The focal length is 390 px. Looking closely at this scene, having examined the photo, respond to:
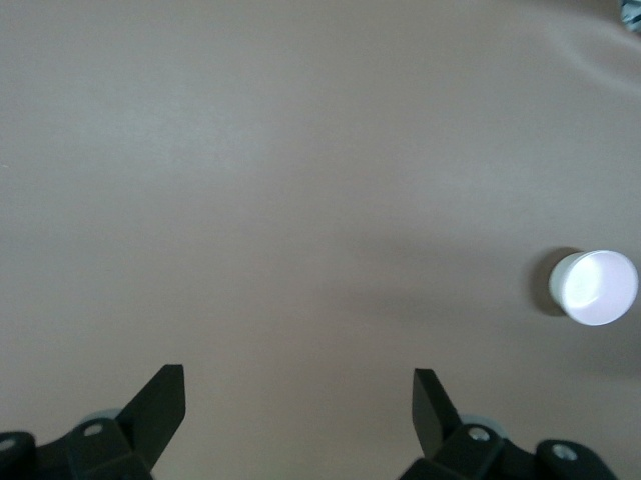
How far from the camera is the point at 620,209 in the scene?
0.633 meters

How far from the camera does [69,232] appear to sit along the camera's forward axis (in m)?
0.578

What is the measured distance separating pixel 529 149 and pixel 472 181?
10.4 cm

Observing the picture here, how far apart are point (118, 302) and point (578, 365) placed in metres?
0.768

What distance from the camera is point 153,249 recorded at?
59.0 cm

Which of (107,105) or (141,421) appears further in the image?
(107,105)

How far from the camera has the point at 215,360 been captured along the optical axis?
0.619 metres

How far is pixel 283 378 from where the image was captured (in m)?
0.631

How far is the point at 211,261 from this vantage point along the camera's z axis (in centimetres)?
59.8

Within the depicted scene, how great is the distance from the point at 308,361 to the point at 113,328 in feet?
1.019

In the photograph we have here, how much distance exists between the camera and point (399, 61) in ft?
1.893

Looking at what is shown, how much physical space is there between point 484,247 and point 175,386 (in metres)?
0.577

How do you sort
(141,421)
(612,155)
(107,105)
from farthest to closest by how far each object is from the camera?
(612,155) > (107,105) > (141,421)

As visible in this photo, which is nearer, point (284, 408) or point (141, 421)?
point (141, 421)

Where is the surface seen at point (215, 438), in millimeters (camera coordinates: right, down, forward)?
(-178, 321, 637)

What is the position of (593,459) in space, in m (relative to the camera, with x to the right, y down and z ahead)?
(0.066, 0.052, 0.094)

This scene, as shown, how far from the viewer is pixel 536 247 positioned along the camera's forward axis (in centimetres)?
63.1

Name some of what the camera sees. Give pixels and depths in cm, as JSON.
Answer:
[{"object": "table", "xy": [298, 388], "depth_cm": 63.4}]
